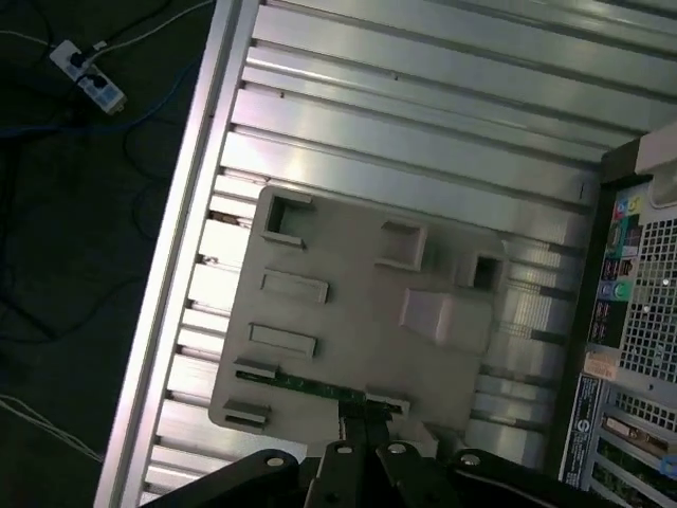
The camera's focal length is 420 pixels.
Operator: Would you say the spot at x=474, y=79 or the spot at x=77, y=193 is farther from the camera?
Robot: Of the spot at x=474, y=79 and the spot at x=77, y=193, the one with the larger depth is the spot at x=77, y=193.
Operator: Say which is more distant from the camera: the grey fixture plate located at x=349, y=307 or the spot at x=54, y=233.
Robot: From the camera's viewpoint, the farther of the grey fixture plate located at x=349, y=307 and the spot at x=54, y=233 is the spot at x=54, y=233.
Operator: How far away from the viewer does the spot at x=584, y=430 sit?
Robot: The depth of the spot at x=584, y=430 is 0.346 meters.
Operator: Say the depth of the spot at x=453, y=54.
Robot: The spot at x=453, y=54 lies at roughly 0.374 meters from the camera.
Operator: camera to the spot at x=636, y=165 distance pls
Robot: From where the picture was taken, the spot at x=636, y=165 is about 0.317 meters away.
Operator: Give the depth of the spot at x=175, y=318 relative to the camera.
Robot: Relative to the camera, the spot at x=175, y=318 sits at a depth of 0.358 meters.
